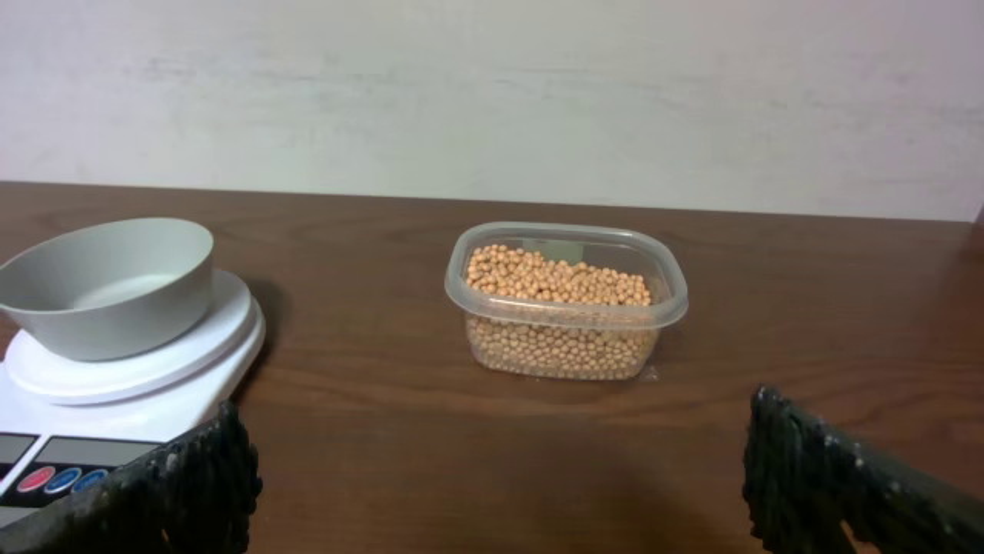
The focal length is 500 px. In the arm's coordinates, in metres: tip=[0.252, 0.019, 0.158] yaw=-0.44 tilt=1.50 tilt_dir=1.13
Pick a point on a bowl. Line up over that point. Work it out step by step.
Bowl: pixel (108, 287)
Spot straight below the gripper: below the image
Offset right in the image ≈ -0.276 m
Offset up in the image ≈ 0.241 m
Image right, in the arm's axes = (cos(yaw), sin(yaw)) = (cos(-0.44), sin(-0.44)) = (0.905, -0.426)
Image up, in the arm's axes = (-sin(yaw), cos(yaw)) = (0.426, 0.905)
Move = offset right × image right + offset up × image up = -0.276 × (0.905, -0.426) + 0.241 × (0.426, 0.905) = (-0.147, 0.336) m
Goal = tip + move = (0.252, 0.019) + (-0.147, 0.336) = (0.105, 0.355) m
Length of the move = √((-0.147)² + 0.336²) = 0.367 m
Lined up to begin with (within 0.02 m)? 0.367 ≥ 0.02, so no
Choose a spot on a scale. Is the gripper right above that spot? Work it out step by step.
Scale: pixel (89, 413)
Spot straight below the gripper: below the image
Offset right in the image ≈ -0.231 m
Offset up in the image ≈ 0.145 m
Image right, in the arm's axes = (cos(yaw), sin(yaw)) = (cos(-0.44), sin(-0.44)) = (0.905, -0.426)
Image up, in the arm's axes = (-sin(yaw), cos(yaw)) = (0.426, 0.905)
Move = offset right × image right + offset up × image up = -0.231 × (0.905, -0.426) + 0.145 × (0.426, 0.905) = (-0.147, 0.230) m
Goal = tip + move = (0.252, 0.019) + (-0.147, 0.230) = (0.105, 0.249) m
Length of the move = √((-0.147)² + 0.230²) = 0.273 m
Lined up (within 0.02 m)? 0.273 ≥ 0.02, so no
